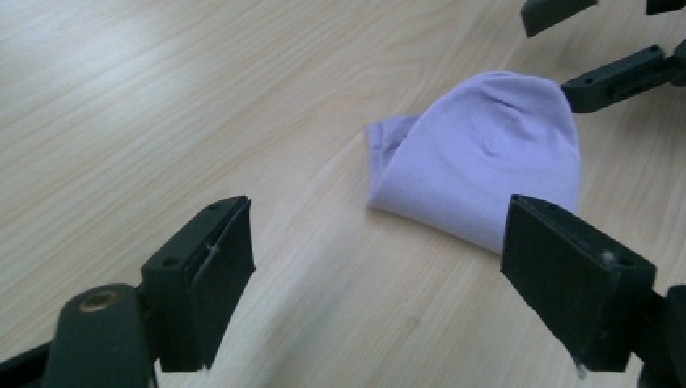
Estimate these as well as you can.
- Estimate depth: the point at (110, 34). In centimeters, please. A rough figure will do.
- That's 22 centimeters.
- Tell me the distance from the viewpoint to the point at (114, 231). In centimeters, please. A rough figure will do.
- It's roughly 16 centimeters from the lens.
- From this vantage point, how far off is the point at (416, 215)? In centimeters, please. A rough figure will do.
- The depth is 17 centimeters.
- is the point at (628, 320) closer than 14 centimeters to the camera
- Yes.
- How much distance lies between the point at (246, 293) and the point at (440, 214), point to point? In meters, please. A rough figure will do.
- Approximately 0.09 meters.
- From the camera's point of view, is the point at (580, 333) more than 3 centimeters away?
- Yes.
